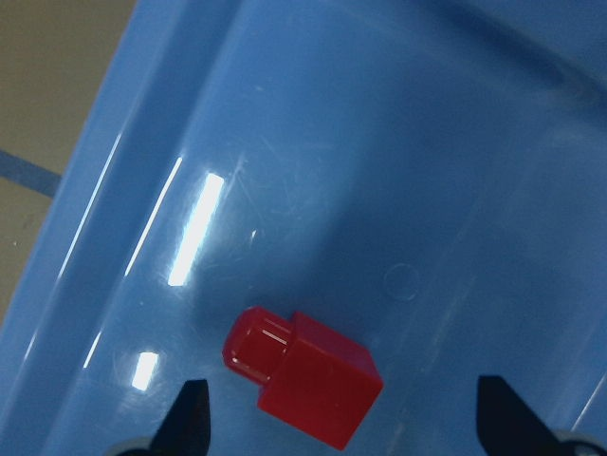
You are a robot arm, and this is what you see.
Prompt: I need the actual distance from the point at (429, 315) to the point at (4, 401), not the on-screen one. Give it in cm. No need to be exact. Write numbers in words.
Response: Seventeen centimetres.

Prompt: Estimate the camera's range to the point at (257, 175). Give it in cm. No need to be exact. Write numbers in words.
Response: Eighteen centimetres.

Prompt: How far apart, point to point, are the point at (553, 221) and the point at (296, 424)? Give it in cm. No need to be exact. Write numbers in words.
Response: Fourteen centimetres.

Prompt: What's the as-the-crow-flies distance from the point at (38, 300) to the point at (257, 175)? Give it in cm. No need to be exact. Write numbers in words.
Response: Ten centimetres.

